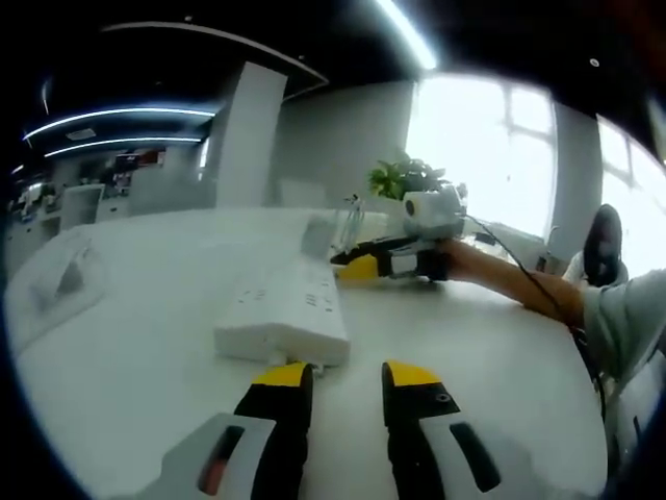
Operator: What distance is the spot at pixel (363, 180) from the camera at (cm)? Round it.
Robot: 252
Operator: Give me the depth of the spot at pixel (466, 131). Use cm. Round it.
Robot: 177
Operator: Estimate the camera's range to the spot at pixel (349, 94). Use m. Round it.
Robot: 2.34
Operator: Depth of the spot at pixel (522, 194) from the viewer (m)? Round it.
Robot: 1.58
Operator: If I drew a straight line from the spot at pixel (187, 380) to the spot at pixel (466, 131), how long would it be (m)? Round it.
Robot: 2.62
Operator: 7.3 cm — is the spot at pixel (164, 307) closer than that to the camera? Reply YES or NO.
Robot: NO.
